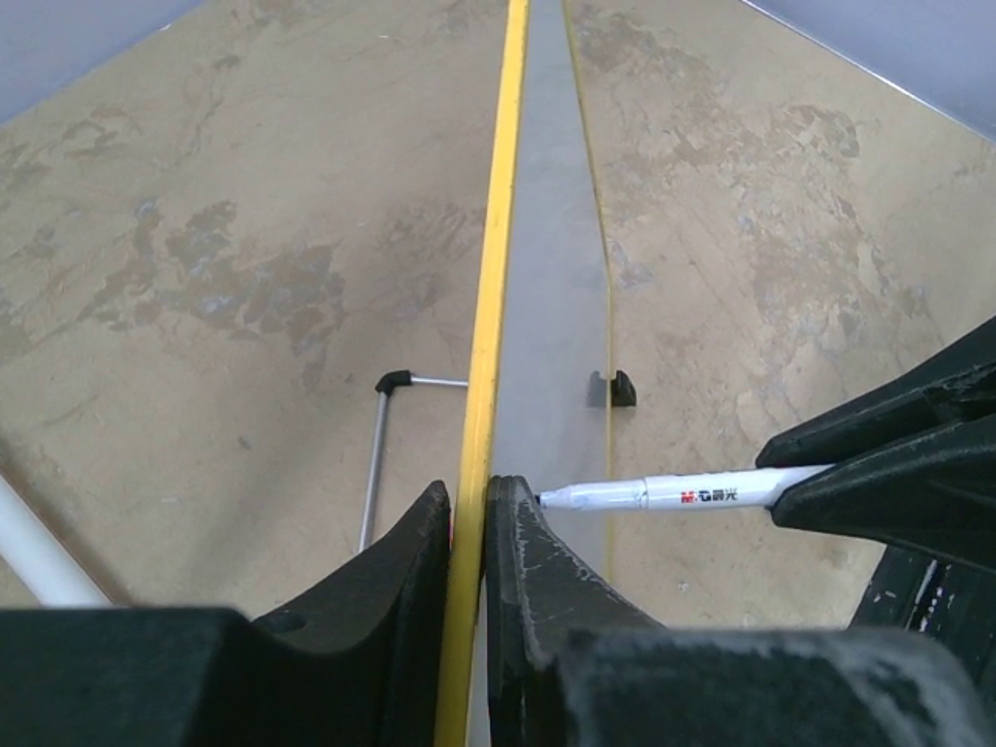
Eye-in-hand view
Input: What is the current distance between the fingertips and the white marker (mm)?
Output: 76 millimeters
